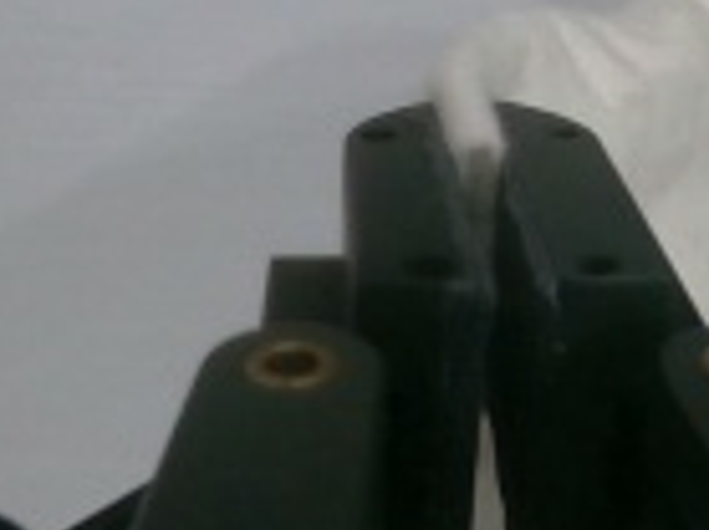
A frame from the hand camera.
**Question:** Looking at this photo, what's the depth of the spot at pixel (691, 68) (centimeters)? Answer in a sentence.
**Answer:** The range from the camera to the spot at pixel (691, 68) is 17.5 cm.

**Question:** Looking at this photo, what's the depth of the spot at pixel (73, 298) (centimeters)? Answer in a sentence.
**Answer:** The range from the camera to the spot at pixel (73, 298) is 15.1 cm.

**Question:** Looking at this photo, what's the depth of the spot at pixel (68, 99) (centimeters)? Answer in a sentence.
**Answer:** The range from the camera to the spot at pixel (68, 99) is 16.6 cm.

